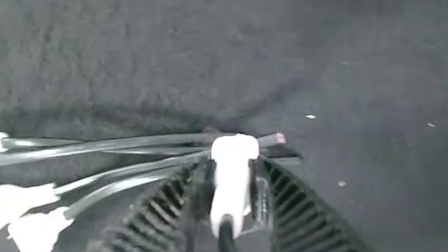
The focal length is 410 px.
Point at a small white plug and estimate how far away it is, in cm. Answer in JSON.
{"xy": [35, 232], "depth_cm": 21.3}
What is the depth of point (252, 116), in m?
0.200
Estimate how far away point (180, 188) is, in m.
0.115
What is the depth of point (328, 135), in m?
0.200
